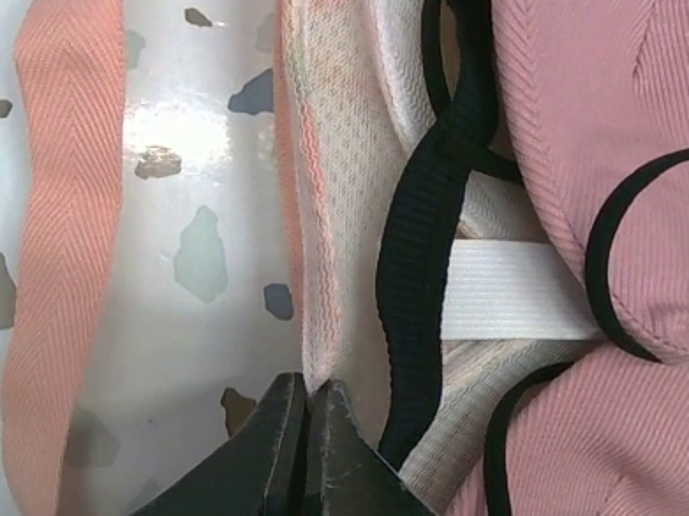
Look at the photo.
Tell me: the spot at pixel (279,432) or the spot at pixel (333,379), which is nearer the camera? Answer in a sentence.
It's the spot at pixel (279,432).

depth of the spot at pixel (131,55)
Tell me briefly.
Looks like 0.150 m.

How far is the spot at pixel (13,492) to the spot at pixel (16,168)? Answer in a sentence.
It comes to 0.067 m.

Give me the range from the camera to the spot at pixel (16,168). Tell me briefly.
Roughly 0.142 m.

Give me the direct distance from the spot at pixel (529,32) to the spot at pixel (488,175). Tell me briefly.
About 0.032 m apart.

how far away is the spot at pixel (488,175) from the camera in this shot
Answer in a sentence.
It's roughly 0.158 m from the lens.

